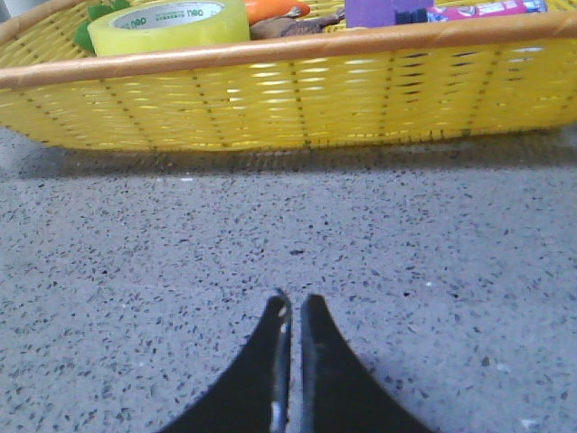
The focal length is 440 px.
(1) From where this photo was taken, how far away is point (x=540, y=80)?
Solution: ~19.2 centimeters.
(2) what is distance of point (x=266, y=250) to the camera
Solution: ~19.9 centimeters.
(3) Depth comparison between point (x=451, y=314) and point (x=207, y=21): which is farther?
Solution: Point (x=207, y=21).
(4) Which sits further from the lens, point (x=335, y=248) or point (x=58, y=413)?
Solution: Point (x=335, y=248).
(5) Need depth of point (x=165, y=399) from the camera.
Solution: ~14.9 centimeters.
